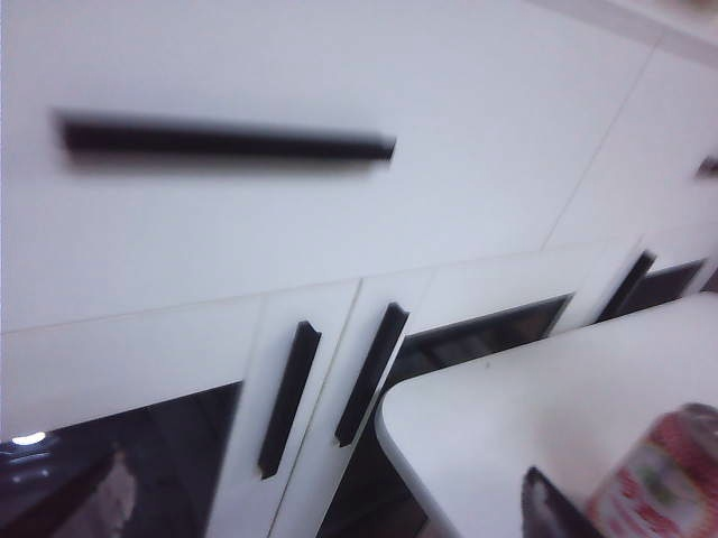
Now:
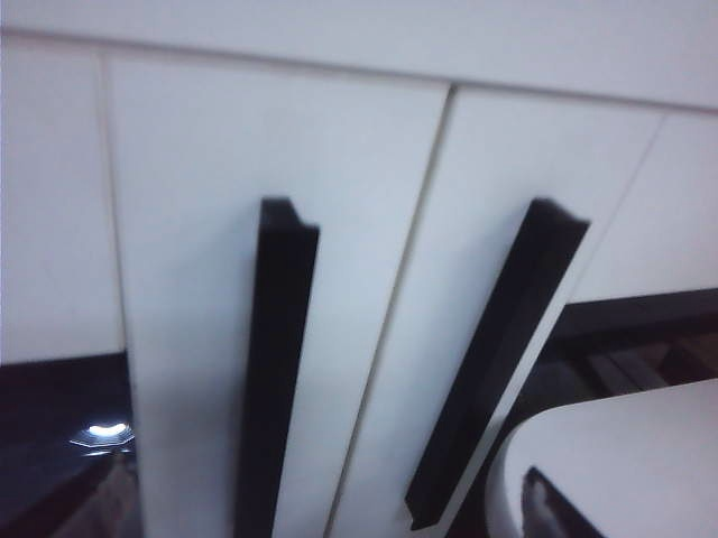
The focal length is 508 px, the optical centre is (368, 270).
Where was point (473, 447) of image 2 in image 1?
[368, 403]
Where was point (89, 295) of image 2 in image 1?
[239, 362]
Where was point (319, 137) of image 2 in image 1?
[318, 301]
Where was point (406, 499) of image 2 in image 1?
[336, 434]
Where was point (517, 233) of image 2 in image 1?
[384, 316]
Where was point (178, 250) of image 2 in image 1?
[270, 343]
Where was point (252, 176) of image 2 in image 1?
[297, 316]
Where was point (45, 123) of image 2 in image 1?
[244, 315]
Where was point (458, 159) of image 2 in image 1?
[362, 297]
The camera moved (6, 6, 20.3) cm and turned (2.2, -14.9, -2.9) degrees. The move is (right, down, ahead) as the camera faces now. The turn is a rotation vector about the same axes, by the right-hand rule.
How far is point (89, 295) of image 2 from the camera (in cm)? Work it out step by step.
Same point in image 1: (239, 362)
Lens distortion: small
Without the rotation = (239, 362) rotated by (-2.2, 14.9, 2.9) degrees = (368, 376)
Disparity in x = 368 - 89 = 279 px
Pixels from centre = 368 - 368 = 0 px
Depth = (focal length * move right - pixels from centre * move ahead) / disparity = (508 * 6 - 0 * 20.3) / 279 = (3048 - 0) / 279 = 3048 / 279 = 10.9 cm
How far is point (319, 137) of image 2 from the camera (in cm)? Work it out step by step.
Same point in image 1: (318, 301)
Lens distortion: small
Without the rotation = (318, 301) rotated by (-2.2, 14.9, 2.9) degrees = (449, 322)
Disparity in y = 322 - 137 = 185 px
Pixels from centre = 322 - 270 = 52 px
Depth = (focal length * move down - pixels from centre * move ahead) / disparity = (508 * 6 - 52 * 20.3) / 185 = (3048 - 1055.6) / 185 = 1992.4 / 185 = 10.8 cm
